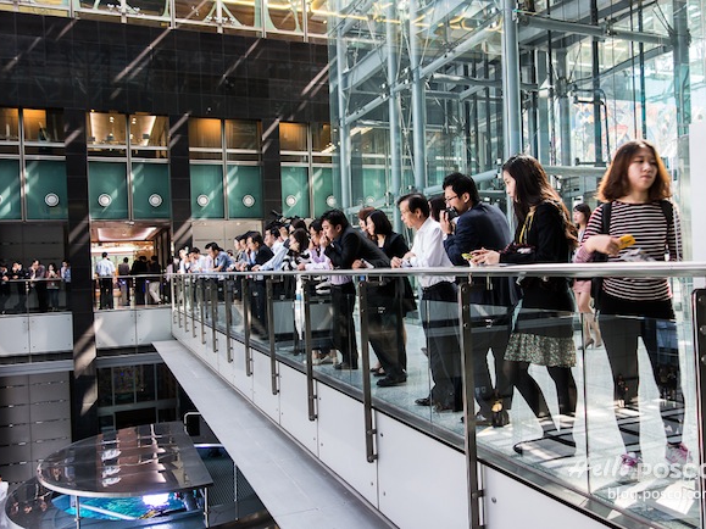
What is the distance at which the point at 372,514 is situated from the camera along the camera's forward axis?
4.16m

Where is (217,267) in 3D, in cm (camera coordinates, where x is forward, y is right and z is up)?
(1271, -245, -6)

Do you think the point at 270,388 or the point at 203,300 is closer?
the point at 270,388

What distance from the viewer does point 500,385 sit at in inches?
106

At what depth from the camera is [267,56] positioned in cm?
2080

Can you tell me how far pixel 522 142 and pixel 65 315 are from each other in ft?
44.8

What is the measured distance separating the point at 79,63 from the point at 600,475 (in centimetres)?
1935

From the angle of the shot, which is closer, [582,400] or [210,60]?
[582,400]

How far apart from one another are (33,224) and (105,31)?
659cm

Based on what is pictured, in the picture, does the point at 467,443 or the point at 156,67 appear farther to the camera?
the point at 156,67

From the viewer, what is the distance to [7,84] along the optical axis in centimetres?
1805

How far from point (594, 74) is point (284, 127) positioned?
14.0 meters

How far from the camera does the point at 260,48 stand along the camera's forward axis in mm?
20725

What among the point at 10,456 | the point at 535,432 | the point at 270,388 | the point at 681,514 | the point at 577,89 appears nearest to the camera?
the point at 681,514

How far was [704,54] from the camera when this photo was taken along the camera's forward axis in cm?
807

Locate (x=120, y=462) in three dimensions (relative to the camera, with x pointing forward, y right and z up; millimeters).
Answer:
(10481, -3470, -2952)

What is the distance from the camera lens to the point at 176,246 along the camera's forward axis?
65.7ft

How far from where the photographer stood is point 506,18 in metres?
8.57

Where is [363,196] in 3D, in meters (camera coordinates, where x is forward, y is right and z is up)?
(13.98, 0.22, 1.35)

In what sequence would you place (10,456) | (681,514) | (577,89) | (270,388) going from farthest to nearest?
(10,456)
(577,89)
(270,388)
(681,514)

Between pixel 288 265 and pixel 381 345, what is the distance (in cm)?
426

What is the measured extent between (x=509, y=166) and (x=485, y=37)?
625 centimetres

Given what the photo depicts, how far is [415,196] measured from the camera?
15.2 ft
